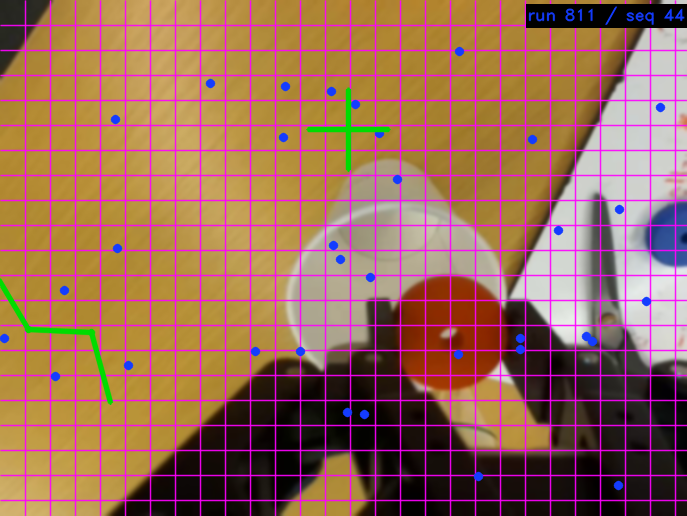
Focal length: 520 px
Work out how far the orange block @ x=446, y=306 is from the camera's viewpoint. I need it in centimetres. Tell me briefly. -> Approximately 16 cm.
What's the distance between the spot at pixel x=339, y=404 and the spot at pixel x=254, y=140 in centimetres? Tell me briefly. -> About 21 cm.
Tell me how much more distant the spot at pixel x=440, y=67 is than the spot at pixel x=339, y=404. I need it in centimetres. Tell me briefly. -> The spot at pixel x=440, y=67 sits 15 cm further back.
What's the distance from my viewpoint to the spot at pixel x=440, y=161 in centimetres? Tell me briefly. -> Looks like 29 cm.
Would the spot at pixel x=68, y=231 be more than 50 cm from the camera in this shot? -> No.
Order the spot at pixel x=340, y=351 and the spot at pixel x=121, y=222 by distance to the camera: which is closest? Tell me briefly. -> That would be the spot at pixel x=340, y=351.
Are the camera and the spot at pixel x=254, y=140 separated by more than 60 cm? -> No.
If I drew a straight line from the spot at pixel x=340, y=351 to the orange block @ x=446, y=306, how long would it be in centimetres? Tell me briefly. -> I get 4 cm.
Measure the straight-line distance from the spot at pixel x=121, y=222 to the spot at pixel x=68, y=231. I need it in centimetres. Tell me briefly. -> About 3 cm apart.
